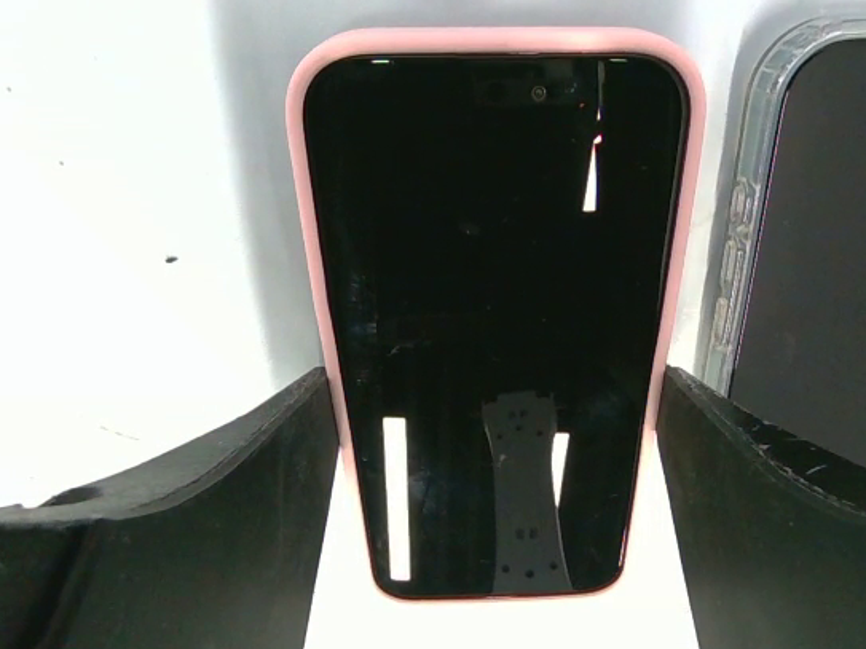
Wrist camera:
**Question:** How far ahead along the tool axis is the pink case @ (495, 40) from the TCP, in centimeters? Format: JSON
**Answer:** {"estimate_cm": 2.2}

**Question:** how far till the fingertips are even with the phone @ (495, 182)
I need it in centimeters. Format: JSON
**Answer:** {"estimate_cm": 1.0}

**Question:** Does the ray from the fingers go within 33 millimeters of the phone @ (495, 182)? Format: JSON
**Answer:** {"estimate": false}

